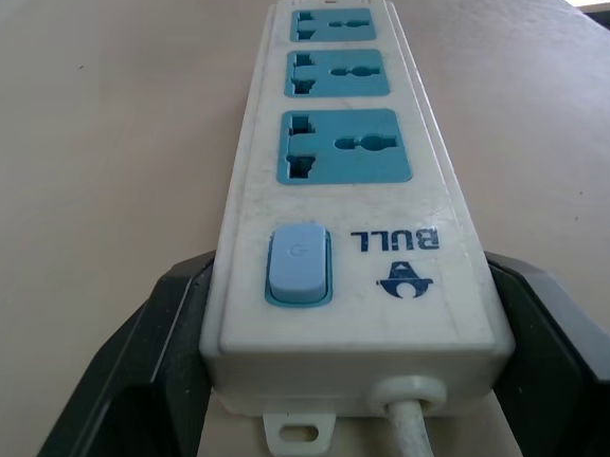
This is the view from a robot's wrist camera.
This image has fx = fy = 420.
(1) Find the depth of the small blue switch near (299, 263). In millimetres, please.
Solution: 81 mm
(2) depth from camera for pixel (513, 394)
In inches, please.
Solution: 3.0 in
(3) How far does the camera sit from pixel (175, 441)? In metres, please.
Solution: 0.065 m
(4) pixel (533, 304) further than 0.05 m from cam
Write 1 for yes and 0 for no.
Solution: 1
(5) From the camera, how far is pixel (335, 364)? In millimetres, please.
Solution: 75 mm
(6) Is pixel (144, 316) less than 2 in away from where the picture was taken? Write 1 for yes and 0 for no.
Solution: 0
